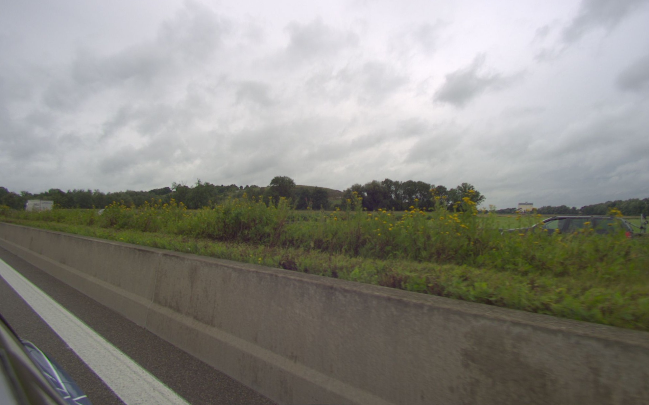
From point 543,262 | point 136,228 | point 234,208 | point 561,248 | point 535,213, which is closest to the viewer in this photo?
point 543,262

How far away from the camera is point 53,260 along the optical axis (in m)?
7.70

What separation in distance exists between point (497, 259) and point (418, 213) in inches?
58.5

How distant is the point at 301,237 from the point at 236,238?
5.51 feet

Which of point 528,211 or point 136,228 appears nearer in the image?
point 528,211

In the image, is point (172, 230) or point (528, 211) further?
point (172, 230)

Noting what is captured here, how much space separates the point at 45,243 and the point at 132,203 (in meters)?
3.53

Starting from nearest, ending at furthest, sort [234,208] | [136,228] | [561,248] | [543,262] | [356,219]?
[543,262] → [561,248] → [356,219] → [234,208] → [136,228]

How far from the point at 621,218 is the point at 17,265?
1263cm

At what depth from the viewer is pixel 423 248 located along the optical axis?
406 cm

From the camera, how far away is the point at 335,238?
4934mm

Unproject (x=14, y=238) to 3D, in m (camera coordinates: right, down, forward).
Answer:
(-10.71, 1.25, 11.82)

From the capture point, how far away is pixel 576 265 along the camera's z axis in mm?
2892

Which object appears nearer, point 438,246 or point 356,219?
point 438,246

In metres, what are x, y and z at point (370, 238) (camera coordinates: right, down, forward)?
(0.72, 0.50, 4.73)

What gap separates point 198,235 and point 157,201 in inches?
113

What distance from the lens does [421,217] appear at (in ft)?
13.9

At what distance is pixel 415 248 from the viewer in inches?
173

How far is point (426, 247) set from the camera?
4.07m

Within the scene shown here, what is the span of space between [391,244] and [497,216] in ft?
4.23

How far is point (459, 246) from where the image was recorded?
3597mm

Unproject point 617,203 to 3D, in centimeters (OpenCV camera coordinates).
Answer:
(258, 2, 293)

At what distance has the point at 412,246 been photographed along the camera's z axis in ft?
14.3
